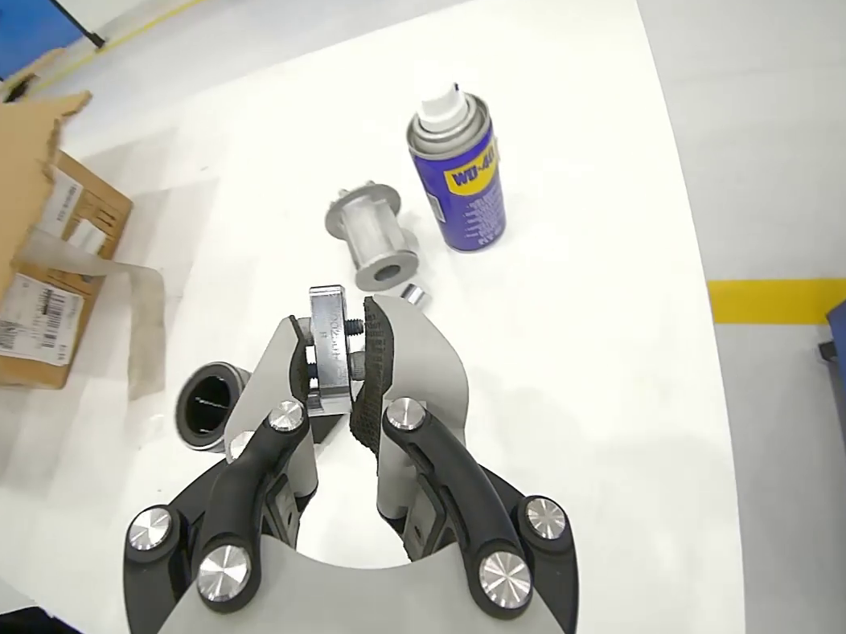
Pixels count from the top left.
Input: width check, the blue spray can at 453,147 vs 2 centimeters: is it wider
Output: Yep.
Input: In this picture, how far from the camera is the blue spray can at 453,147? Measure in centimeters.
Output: 19.1
